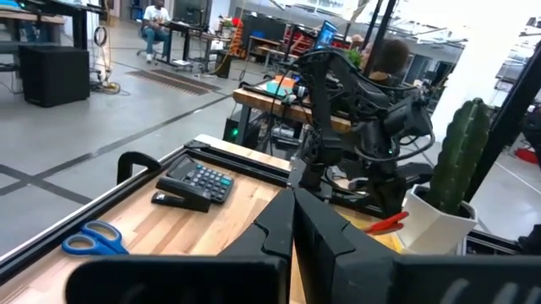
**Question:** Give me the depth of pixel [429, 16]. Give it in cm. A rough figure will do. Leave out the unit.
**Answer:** 443

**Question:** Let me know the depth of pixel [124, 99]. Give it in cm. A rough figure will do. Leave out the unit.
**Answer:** 367

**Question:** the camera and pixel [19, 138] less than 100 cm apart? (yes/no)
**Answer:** No

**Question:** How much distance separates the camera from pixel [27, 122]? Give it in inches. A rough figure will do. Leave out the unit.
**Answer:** 100

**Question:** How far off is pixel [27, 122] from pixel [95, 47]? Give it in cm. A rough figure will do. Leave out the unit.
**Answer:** 170

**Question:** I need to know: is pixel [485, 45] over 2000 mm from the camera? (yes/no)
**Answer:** Yes

